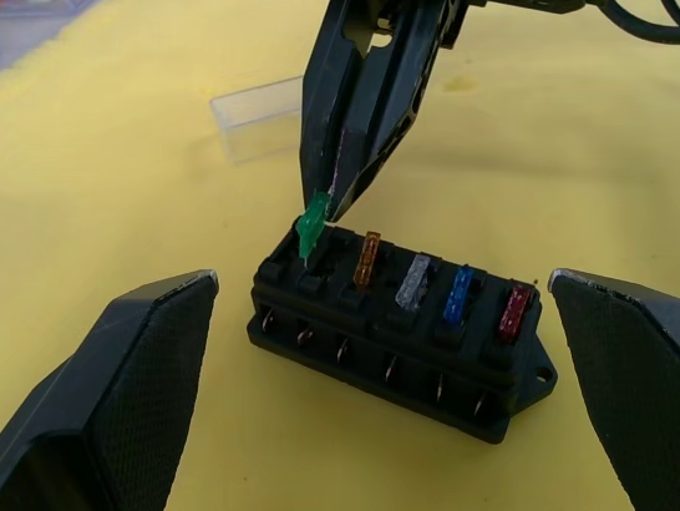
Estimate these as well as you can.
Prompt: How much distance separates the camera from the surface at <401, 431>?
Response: 15.8 centimeters

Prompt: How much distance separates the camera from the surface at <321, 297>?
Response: 16.4 centimeters

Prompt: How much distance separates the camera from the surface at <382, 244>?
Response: 17.3 centimeters

